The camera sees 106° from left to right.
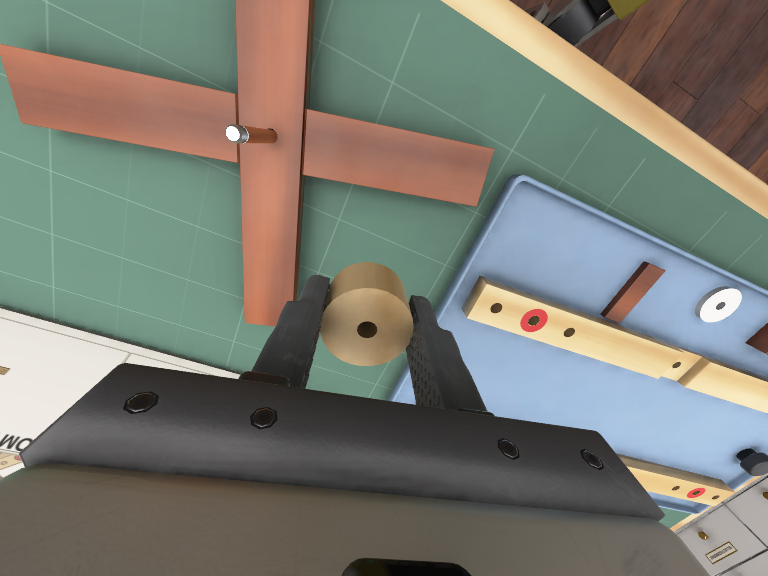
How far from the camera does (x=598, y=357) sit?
0.288 m

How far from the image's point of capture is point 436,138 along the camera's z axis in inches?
7.75

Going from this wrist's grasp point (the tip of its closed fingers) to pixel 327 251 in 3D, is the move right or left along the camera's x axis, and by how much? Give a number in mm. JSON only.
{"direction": "left", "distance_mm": 40}

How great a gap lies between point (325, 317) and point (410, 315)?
37 mm

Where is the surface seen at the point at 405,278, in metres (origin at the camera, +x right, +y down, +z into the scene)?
(0.019, -0.009, 0.264)

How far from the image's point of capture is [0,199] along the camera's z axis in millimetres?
217

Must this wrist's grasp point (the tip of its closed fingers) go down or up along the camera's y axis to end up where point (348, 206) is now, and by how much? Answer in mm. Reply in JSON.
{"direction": "up", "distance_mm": 73}

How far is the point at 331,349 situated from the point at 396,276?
4.8cm

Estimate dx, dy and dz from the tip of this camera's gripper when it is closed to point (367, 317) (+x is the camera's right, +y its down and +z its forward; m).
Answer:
(0.001, 0.005, -0.024)

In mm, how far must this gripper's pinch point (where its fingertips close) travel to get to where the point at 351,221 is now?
107

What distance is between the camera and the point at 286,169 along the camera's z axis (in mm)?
200

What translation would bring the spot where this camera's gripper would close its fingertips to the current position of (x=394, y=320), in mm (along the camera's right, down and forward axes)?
(13, 7, -23)

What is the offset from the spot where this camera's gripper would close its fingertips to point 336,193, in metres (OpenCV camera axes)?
(-0.029, -0.082, 0.076)

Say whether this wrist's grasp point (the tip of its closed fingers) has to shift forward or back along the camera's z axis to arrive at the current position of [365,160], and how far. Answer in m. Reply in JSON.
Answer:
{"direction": "forward", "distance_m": 0.048}

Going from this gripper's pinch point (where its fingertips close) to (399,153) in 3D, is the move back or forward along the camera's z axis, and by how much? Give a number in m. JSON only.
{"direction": "forward", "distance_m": 0.047}

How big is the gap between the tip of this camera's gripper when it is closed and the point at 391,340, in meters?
0.027

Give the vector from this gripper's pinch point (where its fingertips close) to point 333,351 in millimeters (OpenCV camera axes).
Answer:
(-15, 22, -17)

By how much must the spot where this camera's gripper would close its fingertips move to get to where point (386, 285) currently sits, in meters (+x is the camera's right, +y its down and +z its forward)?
(0.010, -0.009, -0.024)

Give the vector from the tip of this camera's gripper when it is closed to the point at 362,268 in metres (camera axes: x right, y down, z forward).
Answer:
(-0.002, -0.017, -0.011)

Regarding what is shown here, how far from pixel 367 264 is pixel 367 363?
0.048m
